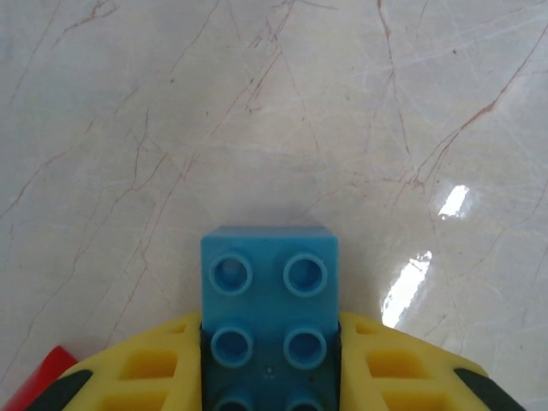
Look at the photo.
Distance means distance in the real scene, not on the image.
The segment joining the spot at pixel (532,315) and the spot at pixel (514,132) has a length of 52 millimetres.
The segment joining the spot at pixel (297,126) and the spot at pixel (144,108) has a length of 44 millimetres.
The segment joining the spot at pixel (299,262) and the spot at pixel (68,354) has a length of 79 millimetres.
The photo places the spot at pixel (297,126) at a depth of 94 millimetres.
